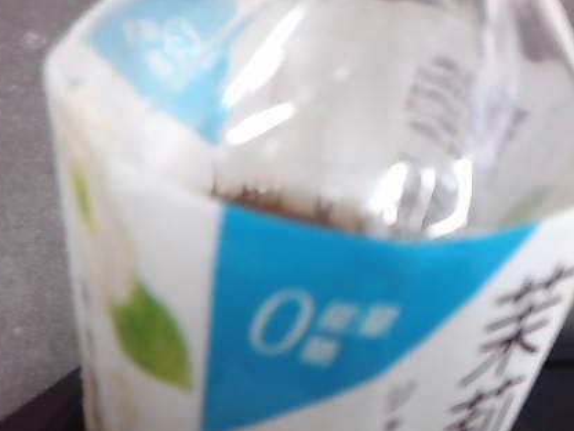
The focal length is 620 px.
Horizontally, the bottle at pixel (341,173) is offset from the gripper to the right.
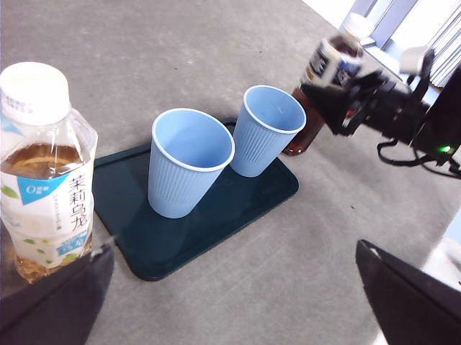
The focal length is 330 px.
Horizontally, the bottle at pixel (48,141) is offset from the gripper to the left.
